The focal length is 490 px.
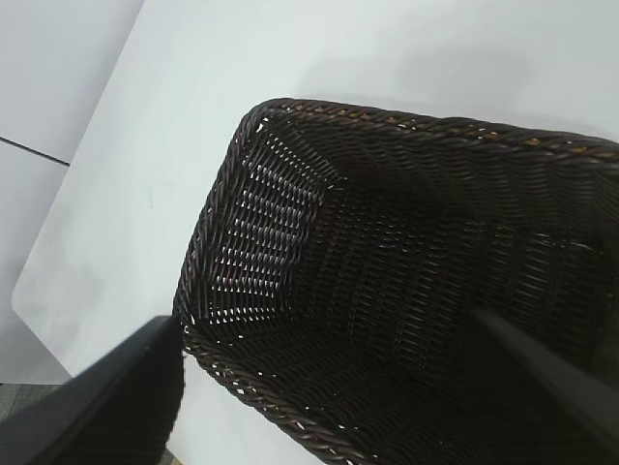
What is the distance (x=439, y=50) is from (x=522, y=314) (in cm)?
21.6

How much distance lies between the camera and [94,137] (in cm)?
66.5

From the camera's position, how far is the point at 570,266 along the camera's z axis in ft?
0.965

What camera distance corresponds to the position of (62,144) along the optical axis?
69.4 cm

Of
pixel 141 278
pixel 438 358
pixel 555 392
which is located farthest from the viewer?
pixel 141 278

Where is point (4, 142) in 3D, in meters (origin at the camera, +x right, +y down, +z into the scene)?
(-0.391, -0.100, 0.635)

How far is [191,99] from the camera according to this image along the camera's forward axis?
0.579 meters

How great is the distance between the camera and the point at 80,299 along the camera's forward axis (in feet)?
1.834

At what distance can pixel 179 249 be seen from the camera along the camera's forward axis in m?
0.503

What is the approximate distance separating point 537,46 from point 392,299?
207 mm

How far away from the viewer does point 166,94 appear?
610 millimetres

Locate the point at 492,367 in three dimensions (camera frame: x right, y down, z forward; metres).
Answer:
(0.038, 0.030, 0.104)

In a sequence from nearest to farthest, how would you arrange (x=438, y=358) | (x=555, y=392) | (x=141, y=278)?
(x=555, y=392)
(x=438, y=358)
(x=141, y=278)

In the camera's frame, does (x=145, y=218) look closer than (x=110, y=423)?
No

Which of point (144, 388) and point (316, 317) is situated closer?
point (144, 388)

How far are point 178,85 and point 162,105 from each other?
31 millimetres

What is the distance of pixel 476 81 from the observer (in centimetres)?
37.0

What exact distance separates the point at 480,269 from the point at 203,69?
413 mm

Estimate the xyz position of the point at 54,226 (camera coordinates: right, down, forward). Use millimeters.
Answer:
(-330, 6, 640)

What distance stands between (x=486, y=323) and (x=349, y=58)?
382 millimetres

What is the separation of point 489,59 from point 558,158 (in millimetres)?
182

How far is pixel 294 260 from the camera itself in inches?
15.71

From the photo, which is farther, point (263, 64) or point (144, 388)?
point (263, 64)
